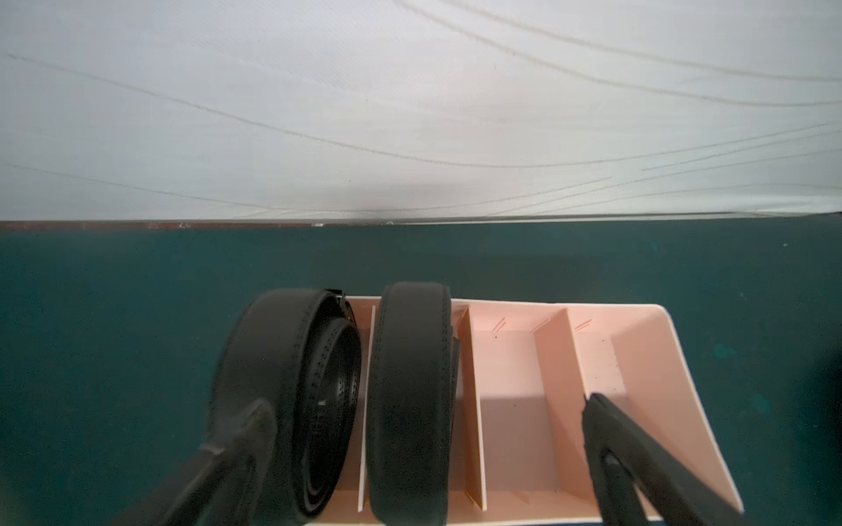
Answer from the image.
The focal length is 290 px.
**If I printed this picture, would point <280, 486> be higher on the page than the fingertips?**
no

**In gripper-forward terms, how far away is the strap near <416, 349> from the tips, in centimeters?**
3.5

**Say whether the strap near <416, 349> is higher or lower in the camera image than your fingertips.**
higher

